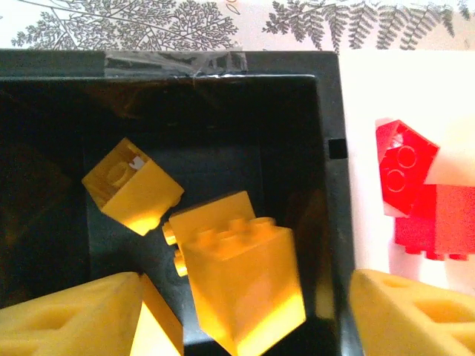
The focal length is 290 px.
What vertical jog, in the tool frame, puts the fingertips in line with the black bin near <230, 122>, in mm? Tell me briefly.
Shift 32 mm up.

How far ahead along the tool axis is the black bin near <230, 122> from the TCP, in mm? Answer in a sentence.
The forward offset of the black bin near <230, 122> from the gripper's fingertips along the gripper's pointing direction is 80 mm.

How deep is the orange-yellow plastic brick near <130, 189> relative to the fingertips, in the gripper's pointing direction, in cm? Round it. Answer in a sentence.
Measured along the approach axis, the fingertips are short of the orange-yellow plastic brick near <130, 189> by 5 cm.

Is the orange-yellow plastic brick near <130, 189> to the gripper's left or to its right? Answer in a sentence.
Measured against the claw, the orange-yellow plastic brick near <130, 189> lies left.

